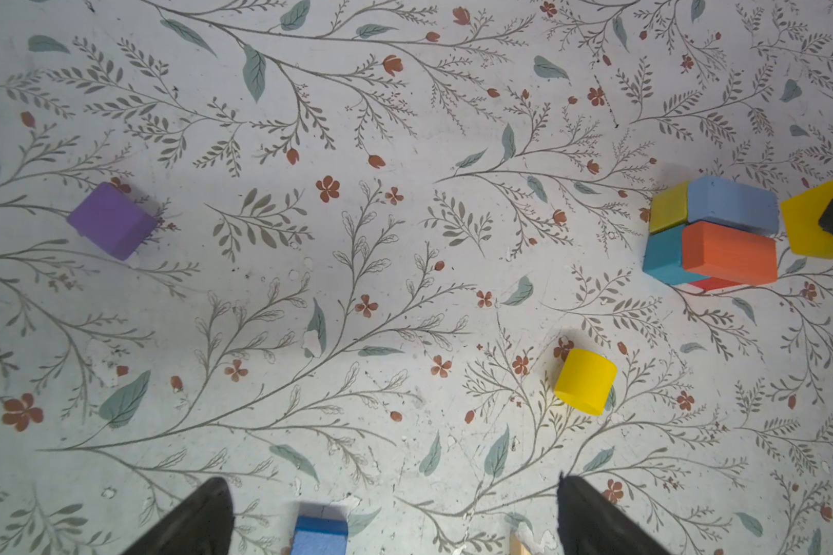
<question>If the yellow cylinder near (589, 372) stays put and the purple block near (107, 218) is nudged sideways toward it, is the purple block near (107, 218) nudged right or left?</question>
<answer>right</answer>
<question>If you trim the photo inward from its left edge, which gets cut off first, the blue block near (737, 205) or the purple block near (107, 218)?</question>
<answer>the purple block</answer>
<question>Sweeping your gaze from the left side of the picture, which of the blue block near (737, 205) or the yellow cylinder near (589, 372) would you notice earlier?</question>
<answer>the yellow cylinder</answer>
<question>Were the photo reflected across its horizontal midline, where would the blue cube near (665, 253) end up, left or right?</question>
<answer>right</answer>
